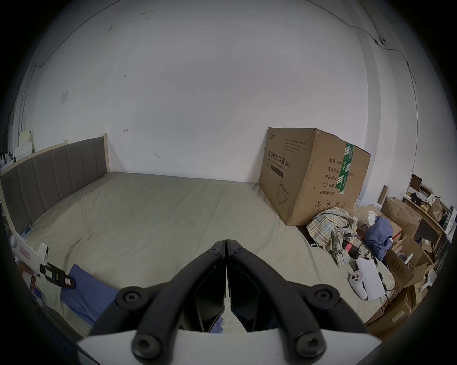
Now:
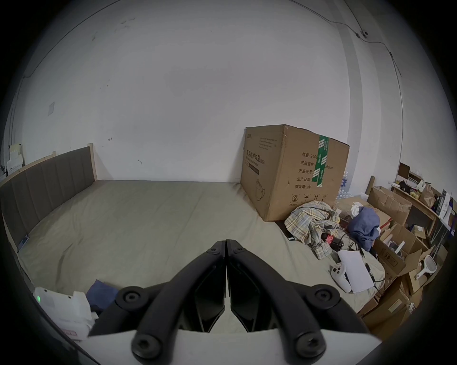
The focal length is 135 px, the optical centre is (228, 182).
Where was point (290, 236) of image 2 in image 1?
[313, 242]
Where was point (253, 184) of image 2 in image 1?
[275, 186]
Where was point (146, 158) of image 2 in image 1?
[164, 152]
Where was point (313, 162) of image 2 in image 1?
[338, 169]
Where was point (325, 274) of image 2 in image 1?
[344, 281]
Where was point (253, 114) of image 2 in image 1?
[277, 115]
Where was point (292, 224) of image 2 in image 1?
[315, 230]
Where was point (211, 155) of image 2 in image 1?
[231, 154]
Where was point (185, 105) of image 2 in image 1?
[208, 101]
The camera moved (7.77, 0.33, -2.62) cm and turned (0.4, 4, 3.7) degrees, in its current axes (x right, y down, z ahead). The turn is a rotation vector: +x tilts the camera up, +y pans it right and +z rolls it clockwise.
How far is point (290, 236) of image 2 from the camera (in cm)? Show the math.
In image 1: (313, 242)
Lens distortion: too large to triangulate
Depth ≈ 56.5 cm
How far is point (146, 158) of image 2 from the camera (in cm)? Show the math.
In image 1: (164, 152)
Lens distortion: too large to triangulate
Depth ≈ 100.9 cm
